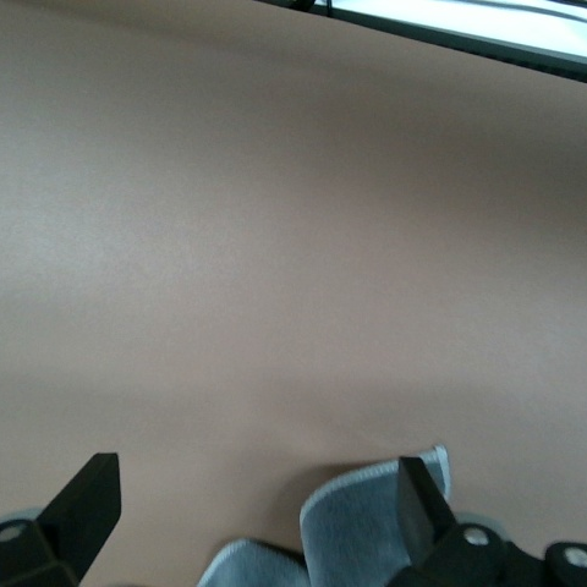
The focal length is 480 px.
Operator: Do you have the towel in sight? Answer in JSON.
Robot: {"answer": true}
